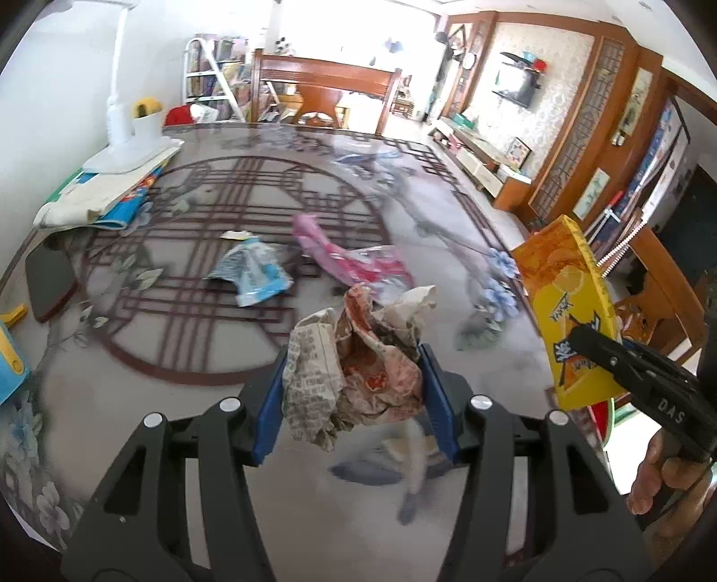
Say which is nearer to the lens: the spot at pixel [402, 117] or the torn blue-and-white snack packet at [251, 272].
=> The torn blue-and-white snack packet at [251, 272].
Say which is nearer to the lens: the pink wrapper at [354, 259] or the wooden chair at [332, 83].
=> The pink wrapper.
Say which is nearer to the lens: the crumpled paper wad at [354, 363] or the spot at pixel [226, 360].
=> The crumpled paper wad at [354, 363].
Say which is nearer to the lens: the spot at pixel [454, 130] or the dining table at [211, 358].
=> The dining table at [211, 358].
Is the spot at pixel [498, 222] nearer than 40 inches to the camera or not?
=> No.
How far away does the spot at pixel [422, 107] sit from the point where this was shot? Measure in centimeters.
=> 416.6 centimeters.
